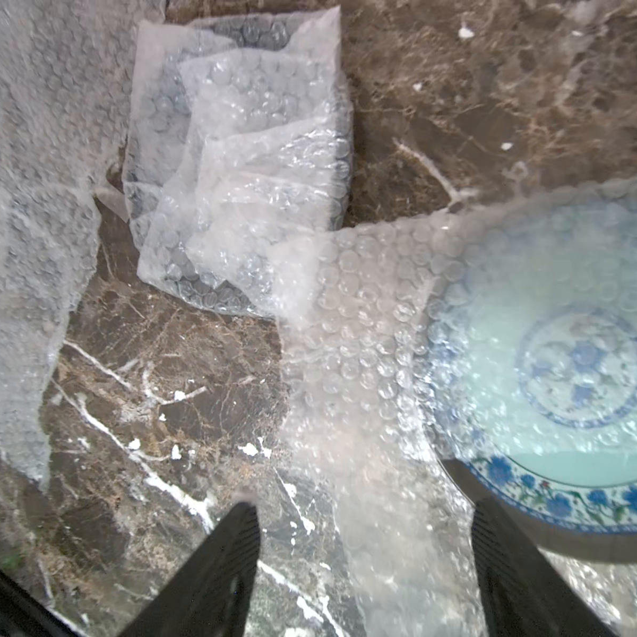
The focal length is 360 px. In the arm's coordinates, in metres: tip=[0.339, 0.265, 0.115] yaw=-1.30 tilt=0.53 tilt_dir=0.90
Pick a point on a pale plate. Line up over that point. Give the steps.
Pale plate: pixel (601, 386)
Where the gripper would land: (427, 408)
Error right in the picture ≈ 0.080 m
Error up in the picture ≈ 0.018 m
Picture right, in the arm's axes = (cos(yaw), sin(yaw)) = (cos(-1.30), sin(-1.30)) = (0.267, -0.964)
Picture up, in the arm's axes = (-sin(yaw), cos(yaw)) = (0.964, 0.267)
Move = error right * picture right + error up * picture up = 0.080 * (0.267, -0.964) + 0.018 * (0.964, 0.267) = (0.039, -0.072) m
Target = tip + move = (0.339, 0.265) + (0.039, -0.072) = (0.378, 0.193) m
Length of the move = sqrt(0.039^2 + (-0.072)^2) = 0.082 m
Lined up before moving (within 0.02 m)? 0.082 >= 0.02, so no
